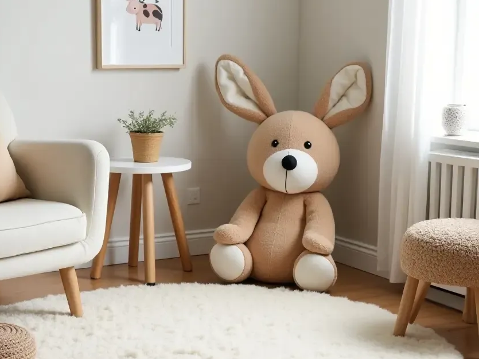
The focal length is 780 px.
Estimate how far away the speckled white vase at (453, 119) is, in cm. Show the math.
Endpoints: (453, 103), (453, 135)
Physical size ≈ 13.0 cm
Size in the image = 135 - 103 = 32 px
Depth = focal length × physical size / size in the image = 780 × 13.0 / 32 = 316.9 cm
